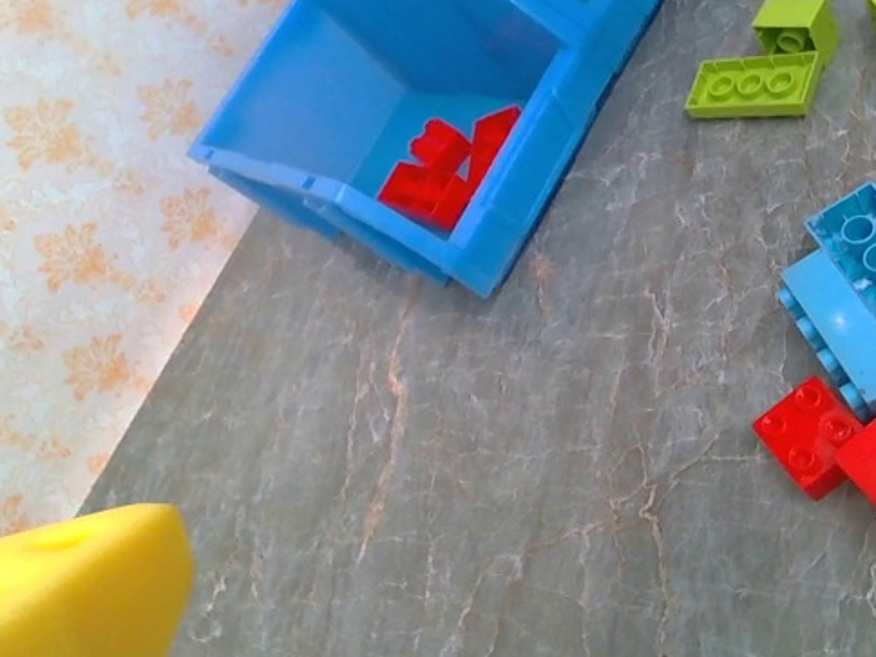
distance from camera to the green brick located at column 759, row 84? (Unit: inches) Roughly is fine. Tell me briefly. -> The green brick located at column 759, row 84 sits 14in from the camera.
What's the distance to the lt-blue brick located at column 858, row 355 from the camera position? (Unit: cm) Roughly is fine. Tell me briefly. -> The lt-blue brick located at column 858, row 355 sits 25cm from the camera.
